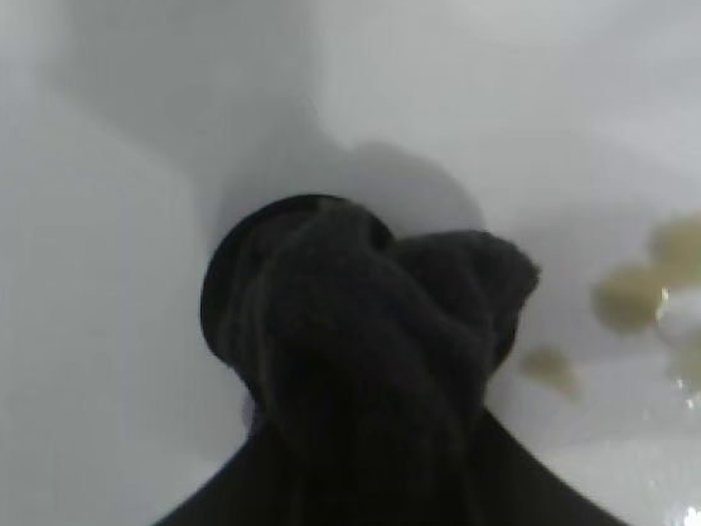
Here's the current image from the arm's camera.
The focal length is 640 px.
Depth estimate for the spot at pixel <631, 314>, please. Around 5.0 inches.
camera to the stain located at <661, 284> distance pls Maybe 4.9 inches.
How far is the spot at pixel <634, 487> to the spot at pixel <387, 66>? They're about 3.9 inches apart.
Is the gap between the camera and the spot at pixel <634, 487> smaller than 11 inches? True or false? True
